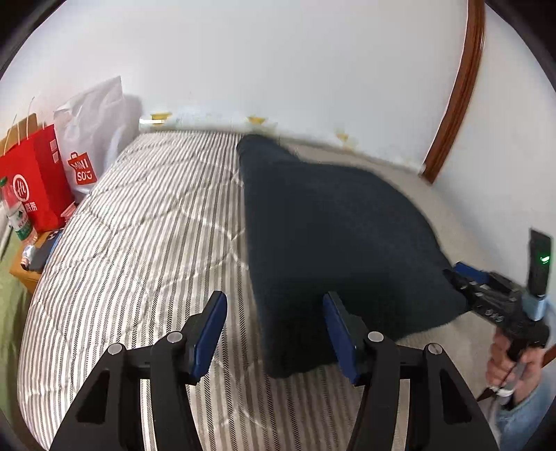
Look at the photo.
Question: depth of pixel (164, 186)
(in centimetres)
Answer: 28.0

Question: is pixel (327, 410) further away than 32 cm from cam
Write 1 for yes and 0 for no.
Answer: 0

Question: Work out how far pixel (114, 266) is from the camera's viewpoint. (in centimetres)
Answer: 17.6

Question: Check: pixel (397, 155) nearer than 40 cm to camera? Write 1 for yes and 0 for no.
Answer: 0

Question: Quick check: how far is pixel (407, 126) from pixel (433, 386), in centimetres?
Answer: 78.4

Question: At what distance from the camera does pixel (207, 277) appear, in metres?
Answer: 0.196

